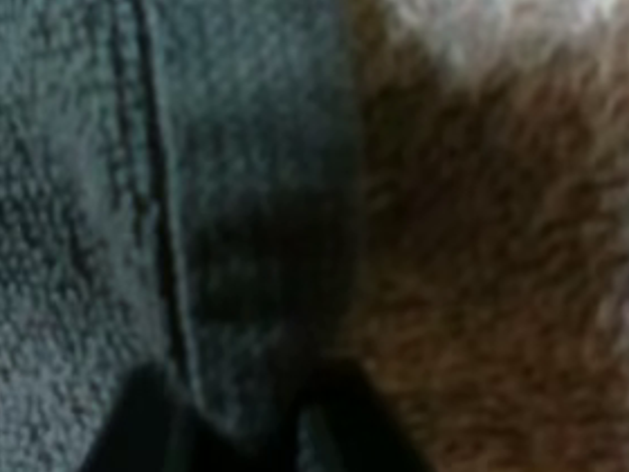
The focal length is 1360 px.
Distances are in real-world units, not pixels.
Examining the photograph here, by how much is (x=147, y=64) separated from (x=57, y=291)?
0.031 metres

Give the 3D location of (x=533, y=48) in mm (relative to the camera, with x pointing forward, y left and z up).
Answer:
(102, -16, 14)

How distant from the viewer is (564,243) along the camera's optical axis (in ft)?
0.356

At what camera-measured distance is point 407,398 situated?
12.1 cm

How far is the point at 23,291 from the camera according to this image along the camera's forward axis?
13.7cm

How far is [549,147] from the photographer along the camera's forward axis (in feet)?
0.346

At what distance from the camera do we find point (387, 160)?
0.112m

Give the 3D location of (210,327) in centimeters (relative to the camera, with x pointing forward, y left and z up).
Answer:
(11.3, 0.9, -0.7)

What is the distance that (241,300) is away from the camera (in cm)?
11.4

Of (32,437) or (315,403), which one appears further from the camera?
(32,437)

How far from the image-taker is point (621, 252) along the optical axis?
0.107m

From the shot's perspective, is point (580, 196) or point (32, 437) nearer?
point (580, 196)

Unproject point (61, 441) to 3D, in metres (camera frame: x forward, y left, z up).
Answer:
(0.144, 0.027, -0.022)

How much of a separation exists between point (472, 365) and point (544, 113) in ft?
0.077

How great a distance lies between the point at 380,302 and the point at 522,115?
22 millimetres

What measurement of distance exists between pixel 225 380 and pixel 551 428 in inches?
1.10

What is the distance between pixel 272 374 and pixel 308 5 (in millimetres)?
29

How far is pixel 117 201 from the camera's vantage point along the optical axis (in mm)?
121

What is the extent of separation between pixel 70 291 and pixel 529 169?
49 mm

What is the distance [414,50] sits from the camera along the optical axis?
0.106m
